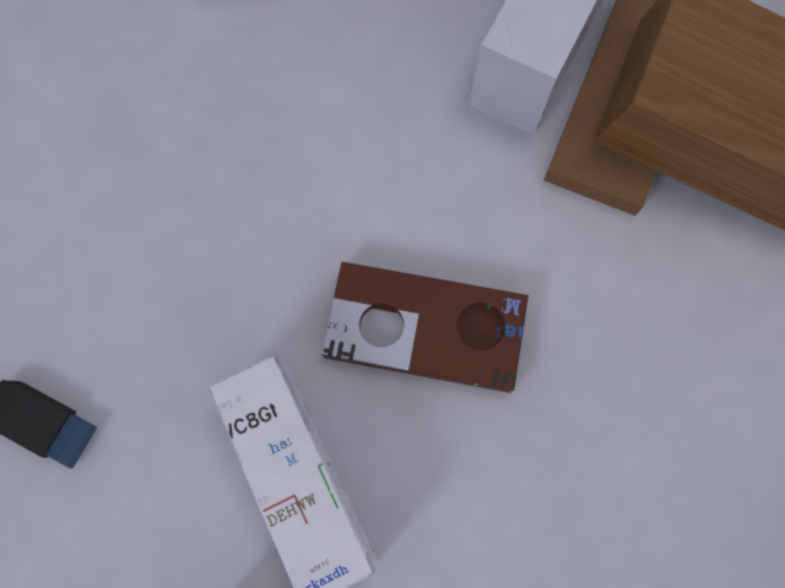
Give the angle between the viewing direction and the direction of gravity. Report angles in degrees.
14 deg
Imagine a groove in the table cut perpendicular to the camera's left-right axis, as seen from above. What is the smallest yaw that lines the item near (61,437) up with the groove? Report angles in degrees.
61 deg
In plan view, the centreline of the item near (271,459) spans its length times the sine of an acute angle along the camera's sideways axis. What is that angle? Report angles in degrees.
25 deg
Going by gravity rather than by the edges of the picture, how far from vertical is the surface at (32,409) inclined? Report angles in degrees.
90 deg
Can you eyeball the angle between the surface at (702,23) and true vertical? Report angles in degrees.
81 deg
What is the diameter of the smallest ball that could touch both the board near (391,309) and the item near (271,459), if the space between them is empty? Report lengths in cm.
1.5 centimeters
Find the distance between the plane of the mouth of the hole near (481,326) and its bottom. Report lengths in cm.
0.7 centimeters
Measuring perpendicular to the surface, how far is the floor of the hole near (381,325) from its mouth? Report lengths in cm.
0.6 centimeters
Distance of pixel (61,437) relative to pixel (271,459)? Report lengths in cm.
9.2 centimeters
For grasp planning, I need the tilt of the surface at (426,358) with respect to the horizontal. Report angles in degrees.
0 deg
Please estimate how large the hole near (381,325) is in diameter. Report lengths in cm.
1.8 centimeters
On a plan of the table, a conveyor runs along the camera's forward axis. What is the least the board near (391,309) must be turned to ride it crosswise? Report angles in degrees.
11 deg
